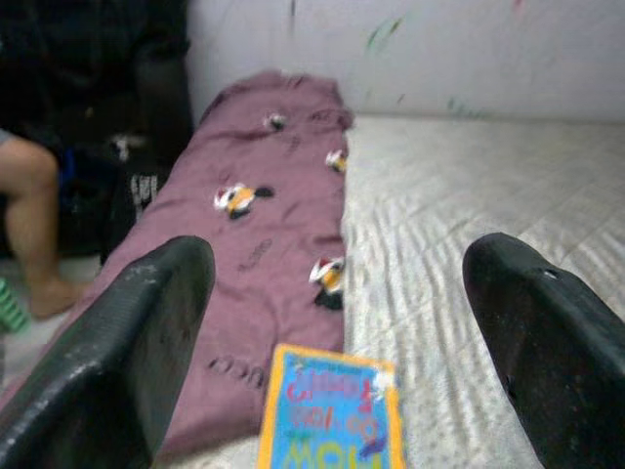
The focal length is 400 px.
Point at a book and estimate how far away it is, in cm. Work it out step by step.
Location: (332, 415)
Opposite edges: (266, 406), (397, 406)
Size in pixels = 397 - 266 = 131 px
Real size ≈ 15.4 cm
Distance from the camera = focal length · real size / size in pixels = 400 · 15.4 / 131 = 47.0 cm
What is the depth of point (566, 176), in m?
1.035
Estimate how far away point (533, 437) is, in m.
0.075
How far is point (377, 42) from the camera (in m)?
1.319
